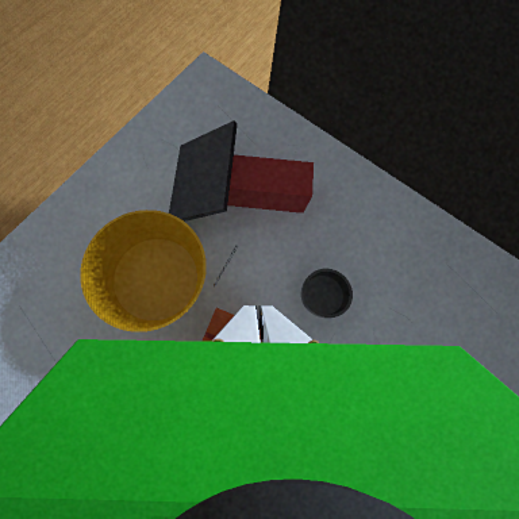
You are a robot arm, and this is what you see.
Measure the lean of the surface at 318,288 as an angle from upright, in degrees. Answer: roughly 90 degrees
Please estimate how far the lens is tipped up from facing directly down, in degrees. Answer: roughly 16 degrees
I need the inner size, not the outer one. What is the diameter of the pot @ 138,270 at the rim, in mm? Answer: roughly 119 millimeters
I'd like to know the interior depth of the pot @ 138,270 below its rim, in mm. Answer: roughly 52 millimeters
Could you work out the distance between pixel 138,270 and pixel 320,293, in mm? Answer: roughly 212 millimeters
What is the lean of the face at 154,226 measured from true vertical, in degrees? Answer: roughly 13 degrees
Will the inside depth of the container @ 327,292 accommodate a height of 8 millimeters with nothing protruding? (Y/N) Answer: Y
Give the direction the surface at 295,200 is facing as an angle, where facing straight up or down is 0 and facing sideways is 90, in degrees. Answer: roughly 88 degrees
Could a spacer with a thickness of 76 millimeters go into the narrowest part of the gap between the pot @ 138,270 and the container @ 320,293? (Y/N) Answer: Y
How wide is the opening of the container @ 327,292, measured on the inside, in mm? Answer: roughly 48 millimeters
